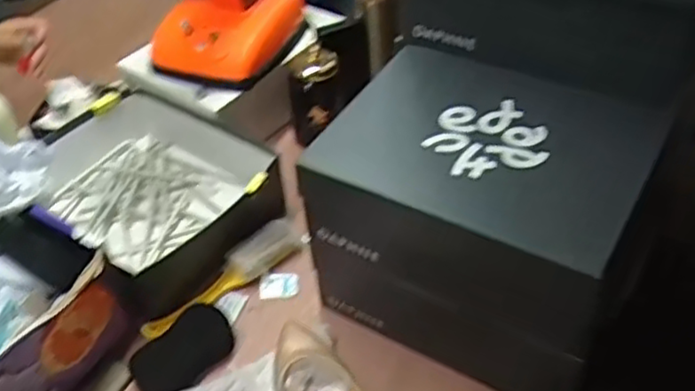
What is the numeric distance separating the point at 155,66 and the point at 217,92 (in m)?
0.112

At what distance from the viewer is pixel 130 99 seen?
3.479ft

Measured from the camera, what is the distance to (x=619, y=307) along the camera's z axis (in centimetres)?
96.7

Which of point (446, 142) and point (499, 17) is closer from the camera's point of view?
point (446, 142)

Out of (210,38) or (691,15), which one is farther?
(210,38)

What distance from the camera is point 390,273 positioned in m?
0.734

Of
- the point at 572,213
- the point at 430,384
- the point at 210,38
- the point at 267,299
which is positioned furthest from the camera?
the point at 210,38

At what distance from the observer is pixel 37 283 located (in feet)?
2.420

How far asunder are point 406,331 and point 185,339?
0.827ft

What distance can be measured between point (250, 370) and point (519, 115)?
0.395 meters

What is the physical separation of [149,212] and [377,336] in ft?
1.187

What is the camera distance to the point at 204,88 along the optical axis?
0.979 m

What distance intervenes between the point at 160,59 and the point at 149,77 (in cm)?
3.1

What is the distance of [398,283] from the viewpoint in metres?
0.739

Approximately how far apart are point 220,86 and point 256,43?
0.086 meters

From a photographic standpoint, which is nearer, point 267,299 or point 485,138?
point 485,138

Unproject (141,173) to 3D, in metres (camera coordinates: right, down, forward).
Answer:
(-0.294, -0.031, 0.990)

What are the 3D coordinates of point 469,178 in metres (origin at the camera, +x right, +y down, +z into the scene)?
(0.113, -0.016, 0.670)

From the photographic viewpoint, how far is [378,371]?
29.84 inches

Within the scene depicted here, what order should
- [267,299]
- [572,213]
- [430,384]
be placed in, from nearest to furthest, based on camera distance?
[572,213]
[430,384]
[267,299]

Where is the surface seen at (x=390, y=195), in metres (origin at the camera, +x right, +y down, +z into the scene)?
(0.039, -0.001, 0.655)

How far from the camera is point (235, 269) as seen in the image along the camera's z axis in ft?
2.854

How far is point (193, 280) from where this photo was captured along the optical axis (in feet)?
2.786
